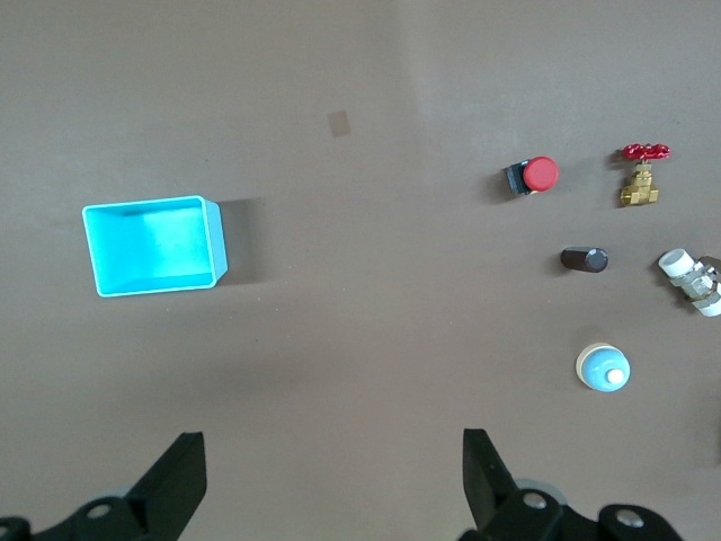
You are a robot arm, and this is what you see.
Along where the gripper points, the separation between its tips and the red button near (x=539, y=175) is 33.6 cm.
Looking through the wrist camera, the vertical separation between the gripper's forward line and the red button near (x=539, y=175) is 14.5 cm up.
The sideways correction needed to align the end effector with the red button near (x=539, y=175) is 20.5 cm to the right.
